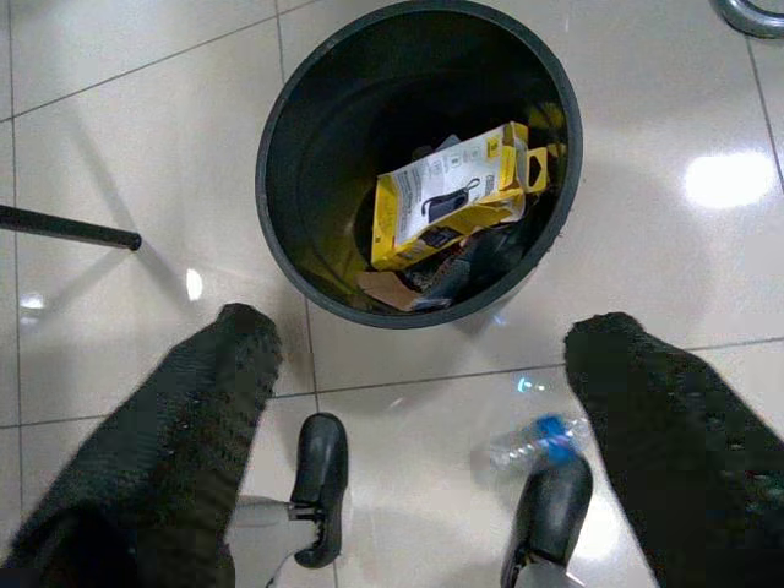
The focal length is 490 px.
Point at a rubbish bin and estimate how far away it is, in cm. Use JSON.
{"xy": [418, 72], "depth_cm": 45.2}
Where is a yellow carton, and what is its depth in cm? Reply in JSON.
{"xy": [469, 186], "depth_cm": 47.1}
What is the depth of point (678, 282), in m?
0.53
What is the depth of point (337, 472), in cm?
60.5
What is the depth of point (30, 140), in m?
0.87
